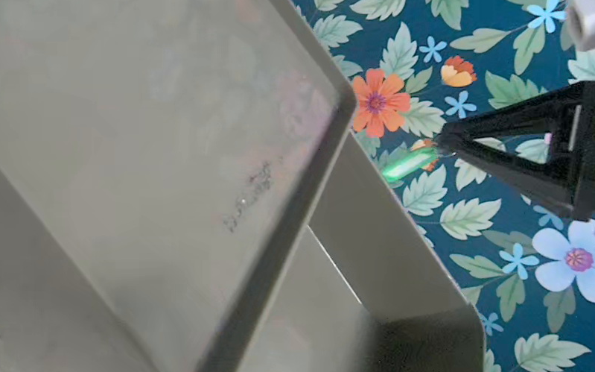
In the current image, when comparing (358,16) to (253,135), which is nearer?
(253,135)

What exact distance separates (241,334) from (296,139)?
0.096 metres

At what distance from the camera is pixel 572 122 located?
33.5cm

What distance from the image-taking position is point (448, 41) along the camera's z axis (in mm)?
725

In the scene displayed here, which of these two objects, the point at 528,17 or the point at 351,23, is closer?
the point at 528,17

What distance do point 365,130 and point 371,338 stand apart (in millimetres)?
486

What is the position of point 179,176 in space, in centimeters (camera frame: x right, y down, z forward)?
(-3.7, -0.3, 15.4)

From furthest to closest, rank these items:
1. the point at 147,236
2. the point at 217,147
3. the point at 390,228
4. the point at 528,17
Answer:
the point at 528,17 > the point at 390,228 > the point at 217,147 > the point at 147,236

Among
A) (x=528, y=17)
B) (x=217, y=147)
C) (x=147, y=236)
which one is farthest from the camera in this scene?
(x=528, y=17)

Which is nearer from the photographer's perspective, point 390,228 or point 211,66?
point 211,66

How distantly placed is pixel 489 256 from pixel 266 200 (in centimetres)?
62.1

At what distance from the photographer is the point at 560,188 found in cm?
33.7

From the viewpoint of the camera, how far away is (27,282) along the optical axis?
0.377ft

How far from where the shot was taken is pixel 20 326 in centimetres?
12.5

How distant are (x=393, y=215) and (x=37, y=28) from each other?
218 mm

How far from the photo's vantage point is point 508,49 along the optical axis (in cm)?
69.9

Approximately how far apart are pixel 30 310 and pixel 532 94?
681 millimetres

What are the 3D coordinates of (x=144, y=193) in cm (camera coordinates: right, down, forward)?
(-4.4, 0.2, 13.9)

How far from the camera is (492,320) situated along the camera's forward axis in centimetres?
76.6

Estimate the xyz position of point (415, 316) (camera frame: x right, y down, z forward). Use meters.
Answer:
(0.063, 0.072, 0.335)

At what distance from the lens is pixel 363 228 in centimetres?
31.1

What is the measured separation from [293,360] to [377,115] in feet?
1.824

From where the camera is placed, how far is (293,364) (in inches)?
10.26
